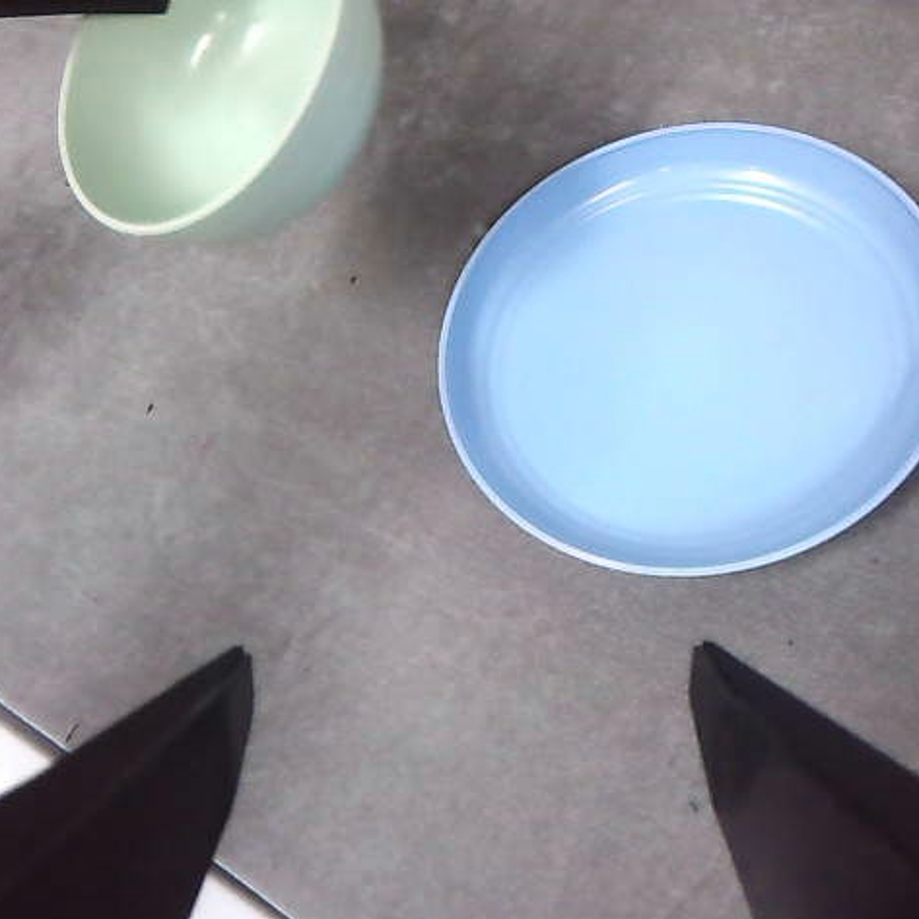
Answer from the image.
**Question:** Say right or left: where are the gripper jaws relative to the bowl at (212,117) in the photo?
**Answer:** Right.

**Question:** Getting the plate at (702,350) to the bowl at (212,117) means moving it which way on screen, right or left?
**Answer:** Left.

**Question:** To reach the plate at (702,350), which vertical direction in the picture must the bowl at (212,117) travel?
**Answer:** Down.

